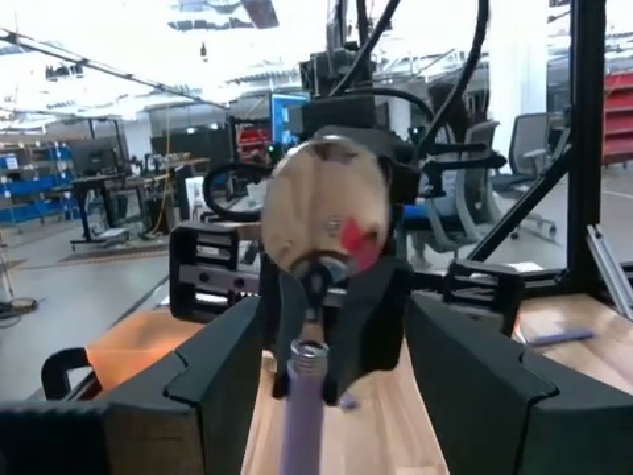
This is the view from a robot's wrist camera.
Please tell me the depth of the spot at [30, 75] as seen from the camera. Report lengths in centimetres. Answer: That's 476.8 cm.
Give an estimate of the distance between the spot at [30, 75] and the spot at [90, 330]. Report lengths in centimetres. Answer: Roughly 349.6 cm in a straight line.
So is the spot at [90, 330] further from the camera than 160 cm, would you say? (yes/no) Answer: yes
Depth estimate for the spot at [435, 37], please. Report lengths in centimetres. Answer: Approximately 443.7 cm.
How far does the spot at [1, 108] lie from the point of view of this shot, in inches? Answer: It's roughly 187.9 in from the lens.
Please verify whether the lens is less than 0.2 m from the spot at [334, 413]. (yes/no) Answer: no
